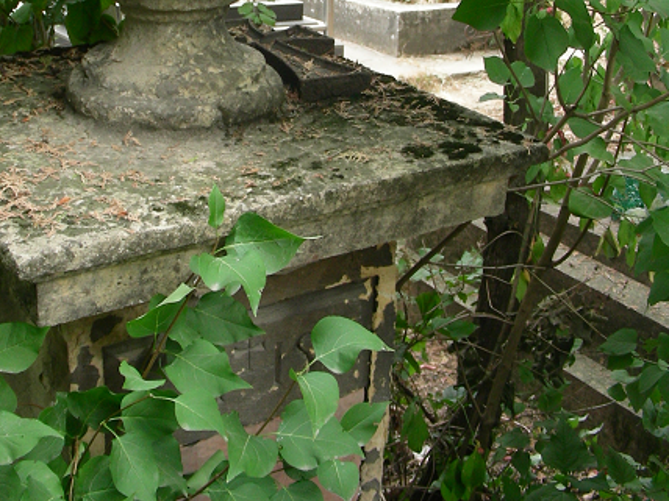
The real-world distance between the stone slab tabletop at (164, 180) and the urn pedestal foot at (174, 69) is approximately 0.20 metres.
